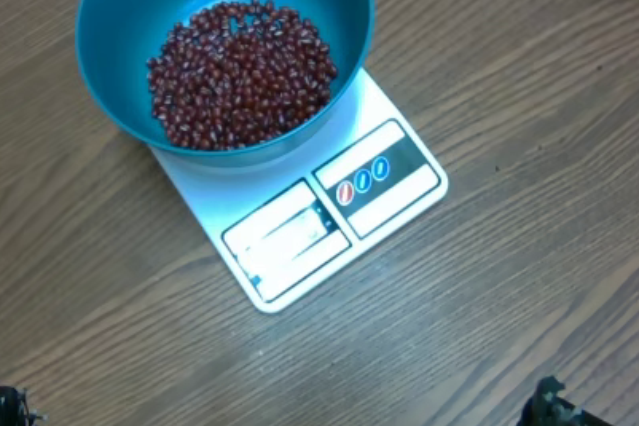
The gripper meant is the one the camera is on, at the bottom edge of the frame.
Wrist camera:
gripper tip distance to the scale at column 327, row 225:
25.1 cm
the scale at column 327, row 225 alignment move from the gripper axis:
3.1 cm right / 7.3 cm down
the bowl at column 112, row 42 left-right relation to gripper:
left
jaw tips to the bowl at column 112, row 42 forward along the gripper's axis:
26.8 cm
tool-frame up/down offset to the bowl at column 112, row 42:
3.8 cm up
